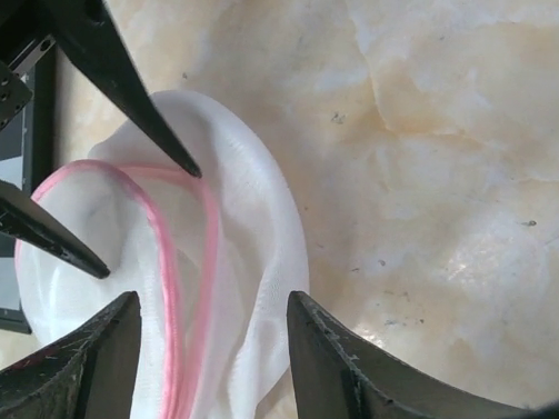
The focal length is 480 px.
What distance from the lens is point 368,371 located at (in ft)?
0.28

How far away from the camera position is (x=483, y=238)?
0.604 ft

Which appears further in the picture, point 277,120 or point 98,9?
point 277,120

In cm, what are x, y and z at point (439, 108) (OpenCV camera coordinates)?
(6.2, -3.9, 19.7)

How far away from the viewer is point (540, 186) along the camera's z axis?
6.96 inches

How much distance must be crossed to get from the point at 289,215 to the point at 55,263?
11.2 cm

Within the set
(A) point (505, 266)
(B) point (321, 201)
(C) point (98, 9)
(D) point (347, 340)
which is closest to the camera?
(D) point (347, 340)

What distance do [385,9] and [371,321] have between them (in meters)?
0.13

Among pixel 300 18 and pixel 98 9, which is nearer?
pixel 98 9

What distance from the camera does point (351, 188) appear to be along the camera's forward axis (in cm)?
21.3

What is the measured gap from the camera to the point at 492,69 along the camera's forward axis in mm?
188

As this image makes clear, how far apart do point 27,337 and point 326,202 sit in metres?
0.26

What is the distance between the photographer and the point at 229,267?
19.6cm

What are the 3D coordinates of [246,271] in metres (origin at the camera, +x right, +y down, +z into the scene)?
(-0.014, 0.026, 0.198)

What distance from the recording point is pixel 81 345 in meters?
0.09

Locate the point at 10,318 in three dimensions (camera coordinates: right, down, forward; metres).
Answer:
(-0.187, 0.076, 0.312)

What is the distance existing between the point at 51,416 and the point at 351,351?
0.06 m

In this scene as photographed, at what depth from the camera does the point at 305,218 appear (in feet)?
0.73

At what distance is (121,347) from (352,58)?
0.529ft

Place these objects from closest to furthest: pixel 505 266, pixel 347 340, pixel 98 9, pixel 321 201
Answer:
1. pixel 347 340
2. pixel 98 9
3. pixel 505 266
4. pixel 321 201

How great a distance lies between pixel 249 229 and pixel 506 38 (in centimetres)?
11.9

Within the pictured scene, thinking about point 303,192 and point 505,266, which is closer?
point 505,266

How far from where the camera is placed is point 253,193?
19.9cm
